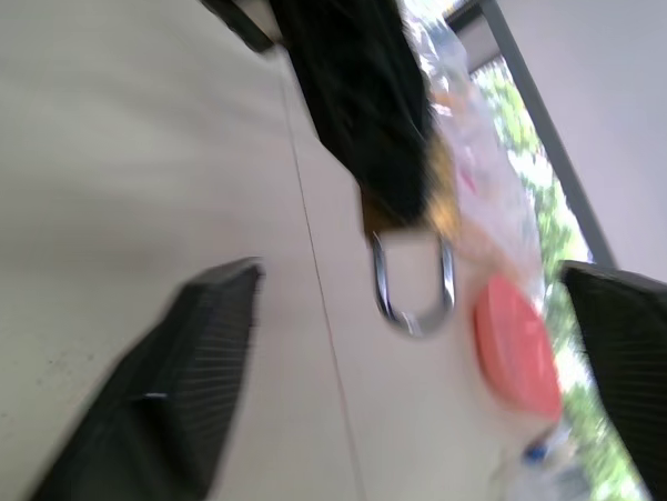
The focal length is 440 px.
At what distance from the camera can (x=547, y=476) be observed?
439 mm

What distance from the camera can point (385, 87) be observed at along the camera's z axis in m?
0.092

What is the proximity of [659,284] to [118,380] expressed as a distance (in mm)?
92

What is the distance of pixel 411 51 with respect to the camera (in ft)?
0.307

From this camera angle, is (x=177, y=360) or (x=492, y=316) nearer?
(x=177, y=360)

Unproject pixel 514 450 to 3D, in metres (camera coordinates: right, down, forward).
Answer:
(0.174, 0.192, 0.418)

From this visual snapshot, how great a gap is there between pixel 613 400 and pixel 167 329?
0.260 ft

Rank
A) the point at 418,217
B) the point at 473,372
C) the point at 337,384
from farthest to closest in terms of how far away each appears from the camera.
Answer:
the point at 473,372 → the point at 337,384 → the point at 418,217

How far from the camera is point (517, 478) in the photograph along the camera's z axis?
400 mm

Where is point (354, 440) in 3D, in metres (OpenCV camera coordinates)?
(0.013, 0.120, 0.276)

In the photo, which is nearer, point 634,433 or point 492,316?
point 634,433

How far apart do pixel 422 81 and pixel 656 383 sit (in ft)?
0.234

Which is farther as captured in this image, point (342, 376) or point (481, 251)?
point (481, 251)

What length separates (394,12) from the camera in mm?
91

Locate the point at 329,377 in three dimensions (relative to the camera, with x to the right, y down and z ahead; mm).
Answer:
(-3, 81, 282)

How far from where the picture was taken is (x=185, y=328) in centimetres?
6.8

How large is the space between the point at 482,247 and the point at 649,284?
0.412 metres

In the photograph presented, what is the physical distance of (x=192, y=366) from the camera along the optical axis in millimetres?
64

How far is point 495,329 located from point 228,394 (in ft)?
1.323

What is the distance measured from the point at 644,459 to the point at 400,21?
0.094 meters

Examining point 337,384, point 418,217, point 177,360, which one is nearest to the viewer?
point 177,360

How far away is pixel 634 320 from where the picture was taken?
74 mm

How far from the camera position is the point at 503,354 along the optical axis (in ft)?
1.401
